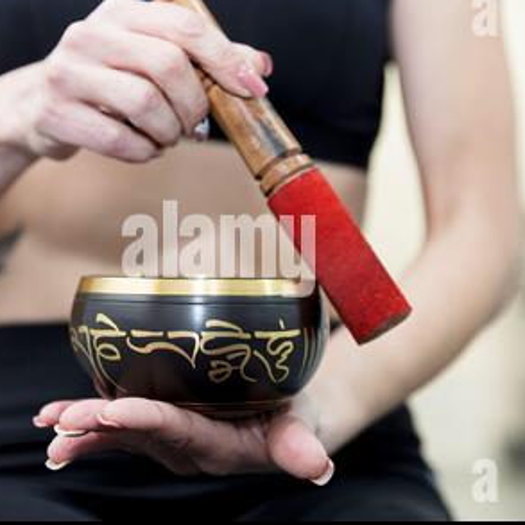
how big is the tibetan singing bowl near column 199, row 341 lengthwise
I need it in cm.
Roughly 12.5 centimetres at its longest.
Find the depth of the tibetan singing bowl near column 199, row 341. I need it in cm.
The depth is 67.7 centimetres.
